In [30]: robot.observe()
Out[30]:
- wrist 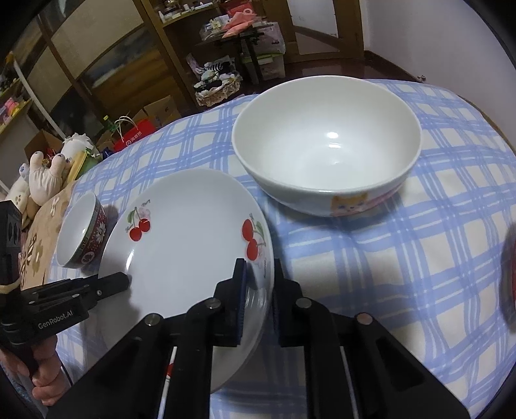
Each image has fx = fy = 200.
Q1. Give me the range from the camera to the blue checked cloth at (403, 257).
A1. 10.7 cm

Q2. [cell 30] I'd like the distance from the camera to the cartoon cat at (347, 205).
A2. 9.4 cm

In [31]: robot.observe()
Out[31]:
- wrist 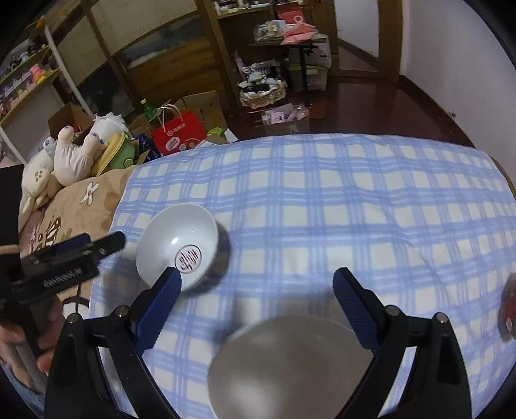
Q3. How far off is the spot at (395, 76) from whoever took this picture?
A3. 121.1 cm

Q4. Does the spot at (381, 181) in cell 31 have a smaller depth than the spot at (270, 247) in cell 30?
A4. no

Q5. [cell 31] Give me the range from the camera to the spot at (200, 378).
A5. 15.9 cm

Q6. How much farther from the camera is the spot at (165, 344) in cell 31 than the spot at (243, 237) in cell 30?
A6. 4.4 cm

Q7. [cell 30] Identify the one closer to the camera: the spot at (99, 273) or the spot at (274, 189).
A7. the spot at (274, 189)

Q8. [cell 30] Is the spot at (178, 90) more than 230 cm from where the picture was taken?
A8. no

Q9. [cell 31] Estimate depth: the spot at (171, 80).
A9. 99.8 cm

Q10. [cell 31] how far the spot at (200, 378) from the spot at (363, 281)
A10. 21.0 cm

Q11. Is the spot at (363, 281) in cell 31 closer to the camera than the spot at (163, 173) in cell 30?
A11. yes

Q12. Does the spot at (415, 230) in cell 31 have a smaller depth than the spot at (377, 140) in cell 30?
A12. no

